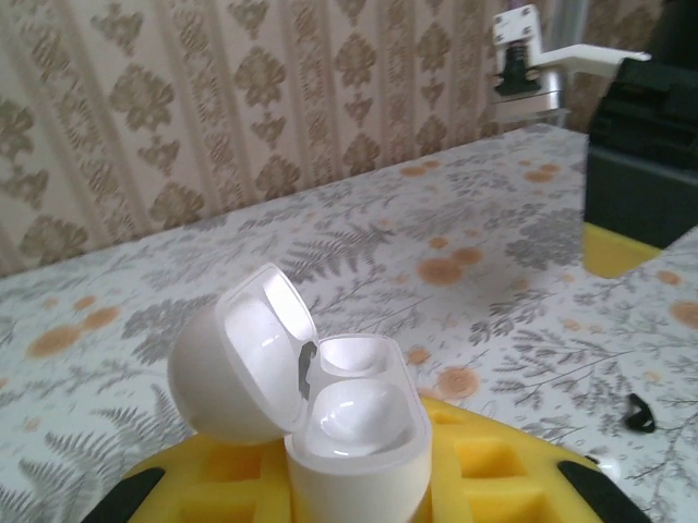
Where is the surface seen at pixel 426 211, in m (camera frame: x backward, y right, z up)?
(-0.542, 0.095, 0.064)

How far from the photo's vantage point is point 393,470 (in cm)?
5.2

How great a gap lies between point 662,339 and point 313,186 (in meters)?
0.467

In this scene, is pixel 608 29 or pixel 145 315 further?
pixel 608 29

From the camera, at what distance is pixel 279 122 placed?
0.570m

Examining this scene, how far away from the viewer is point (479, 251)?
0.459m

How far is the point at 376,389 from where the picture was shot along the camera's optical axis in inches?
2.84

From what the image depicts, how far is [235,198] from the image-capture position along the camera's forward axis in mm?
584

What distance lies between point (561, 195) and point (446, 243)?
0.198 m

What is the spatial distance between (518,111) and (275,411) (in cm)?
23.2

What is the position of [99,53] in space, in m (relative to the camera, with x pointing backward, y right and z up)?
(-0.435, -0.262, 0.216)

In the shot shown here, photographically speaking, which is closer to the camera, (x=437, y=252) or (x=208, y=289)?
(x=208, y=289)

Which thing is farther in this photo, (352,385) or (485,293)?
(485,293)

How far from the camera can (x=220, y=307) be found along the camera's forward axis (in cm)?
6.2

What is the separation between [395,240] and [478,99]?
1.311 ft

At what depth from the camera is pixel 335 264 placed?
456 mm

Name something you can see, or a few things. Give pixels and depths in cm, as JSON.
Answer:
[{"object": "open charging case", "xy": [349, 418], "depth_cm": 6.5}]

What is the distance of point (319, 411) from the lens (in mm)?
65
